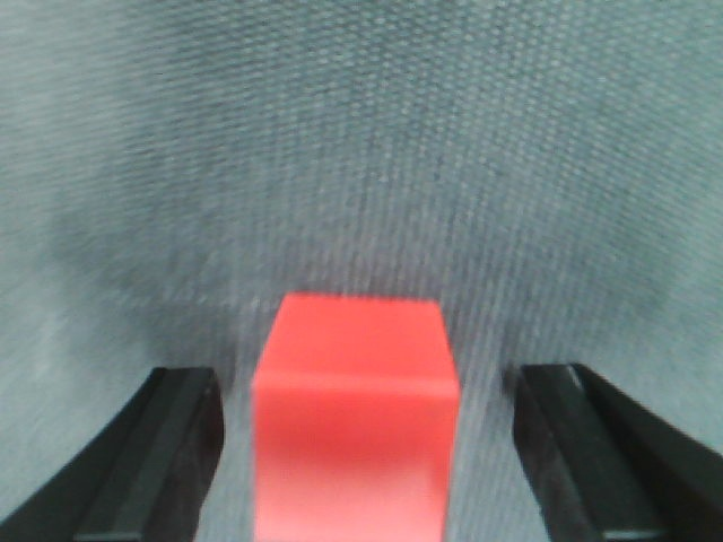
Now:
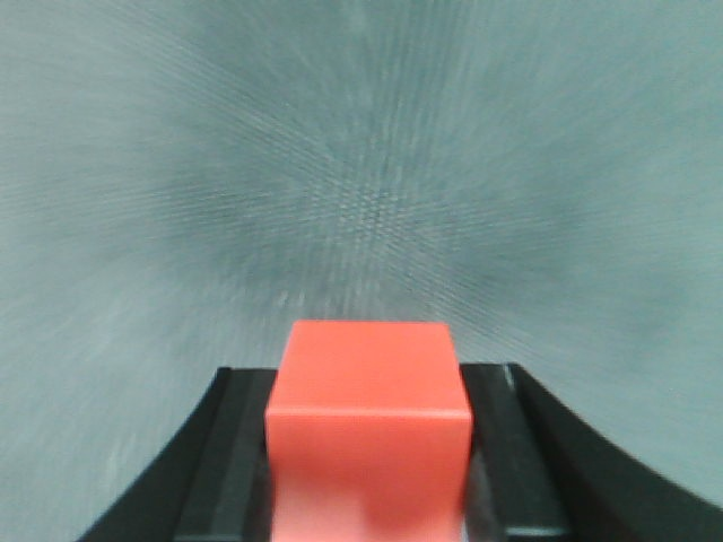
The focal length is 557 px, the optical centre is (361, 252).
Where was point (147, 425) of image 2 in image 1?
hidden
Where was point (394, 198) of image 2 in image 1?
[384, 178]
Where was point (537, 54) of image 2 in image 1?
out of view
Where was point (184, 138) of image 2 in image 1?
[119, 111]
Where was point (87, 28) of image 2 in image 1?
out of view
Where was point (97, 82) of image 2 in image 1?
out of view
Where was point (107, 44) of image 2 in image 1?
out of view
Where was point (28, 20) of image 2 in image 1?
out of view
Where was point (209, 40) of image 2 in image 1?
out of view
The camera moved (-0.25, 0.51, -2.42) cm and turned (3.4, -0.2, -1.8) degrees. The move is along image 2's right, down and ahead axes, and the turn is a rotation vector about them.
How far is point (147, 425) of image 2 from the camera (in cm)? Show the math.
In image 1: hidden, so can't triangulate
Depth ≈ 14.9 cm
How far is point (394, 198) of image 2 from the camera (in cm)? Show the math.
In image 1: (384, 178)
Lens distortion: small
Corrected for the turn = (384, 178) rotated by (-3.4, 0.2, 1.8) degrees = (388, 212)
Shift in y = 212 - 198 = 14 px
Pixels from centre = 212 - 252 = -40 px
Depth = (focal length × move down - pixels from centre × move ahead) / shift = (557 × 0.51 - (-40) × (-2.42)) / 14 = (284.07 - 96.8) / 14 = 187.27 / 14 = 13.4 cm
